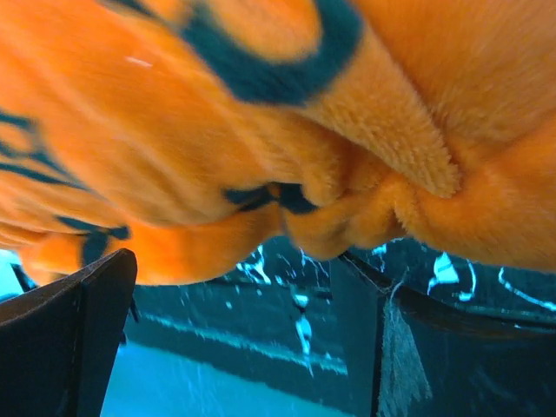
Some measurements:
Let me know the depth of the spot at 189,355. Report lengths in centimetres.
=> The spot at 189,355 sits about 46.3 centimetres away.
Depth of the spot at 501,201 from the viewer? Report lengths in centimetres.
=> Depth: 8.2 centimetres.
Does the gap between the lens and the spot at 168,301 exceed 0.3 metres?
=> yes
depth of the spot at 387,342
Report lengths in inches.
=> Roughly 3.6 inches from the viewpoint.
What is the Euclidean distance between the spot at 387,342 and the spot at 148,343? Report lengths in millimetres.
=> 500 millimetres
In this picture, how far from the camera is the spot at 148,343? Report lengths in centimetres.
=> Close to 51.6 centimetres.
